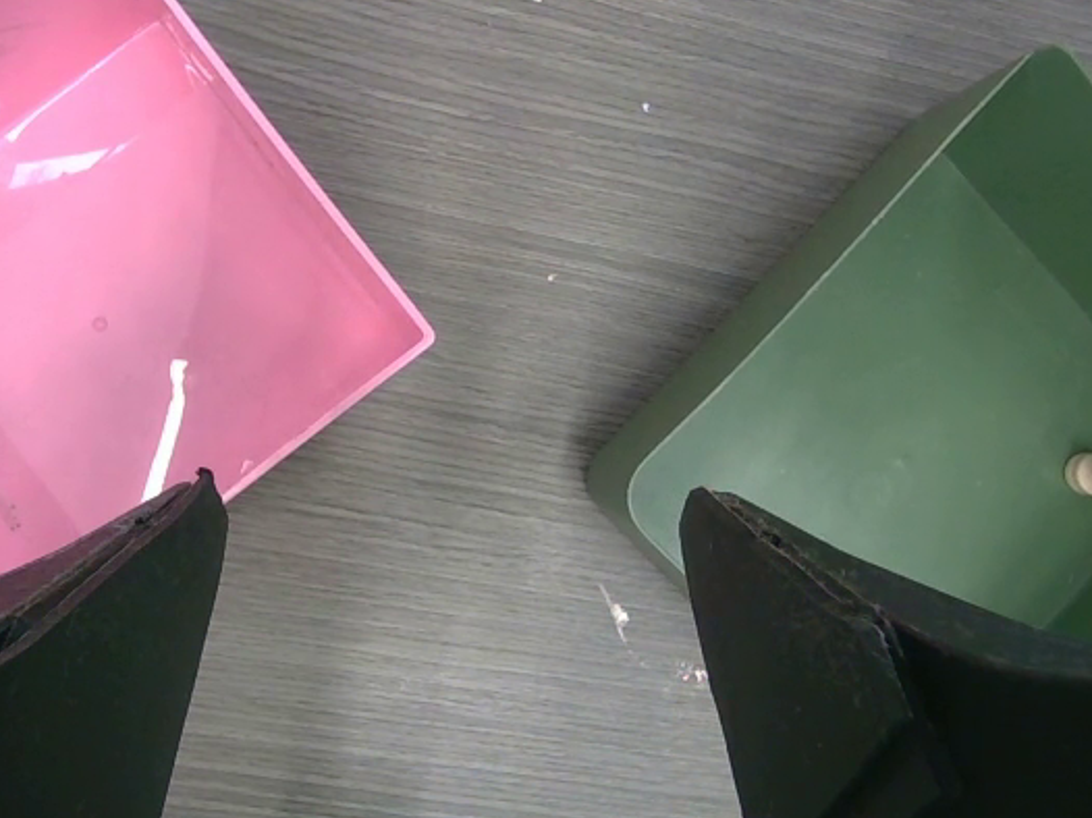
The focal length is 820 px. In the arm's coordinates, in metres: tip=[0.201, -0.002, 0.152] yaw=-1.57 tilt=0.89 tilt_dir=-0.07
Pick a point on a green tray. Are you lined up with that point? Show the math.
Green tray: pixel (899, 391)
Where the gripper would land if it went straight down: (421, 461)
Offset right in the image ≈ 0.182 m
Offset up in the image ≈ 0.026 m
Image right, in the arm's axes = (cos(yaw), sin(yaw)) = (cos(-1.57), sin(-1.57)) = (0.001, -1.000)
Image up, in the arm's axes = (-sin(yaw), cos(yaw)) = (1.000, 0.001)
Move = offset right * image right + offset up * image up = 0.182 * (0.001, -1.000) + 0.026 * (1.000, 0.001) = (0.026, -0.182) m
Target = tip + move = (0.201, -0.002) + (0.026, -0.182) = (0.227, -0.184) m
Length of the move = sqrt(0.026^2 + (-0.182)^2) = 0.184 m
Lined up (within 0.02 m)? 0.184 >= 0.02, so no
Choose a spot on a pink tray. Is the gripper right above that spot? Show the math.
Pink tray: pixel (88, 287)
Where the gripper would land if it went straight down: (421, 461)
Offset right in the image ≈ -0.114 m
Offset up in the image ≈ 0.059 m
Image right, in the arm's axes = (cos(yaw), sin(yaw)) = (cos(-1.57), sin(-1.57)) = (0.001, -1.000)
Image up, in the arm's axes = (-sin(yaw), cos(yaw)) = (1.000, 0.001)
Move = offset right * image right + offset up * image up = -0.114 * (0.001, -1.000) + 0.059 * (1.000, 0.001) = (0.059, 0.114) m
Target = tip + move = (0.201, -0.002) + (0.059, 0.114) = (0.260, 0.112) m
Length of the move = sqrt(0.059^2 + 0.114^2) = 0.128 m
Lined up (within 0.02 m)? 0.128 >= 0.02, so no
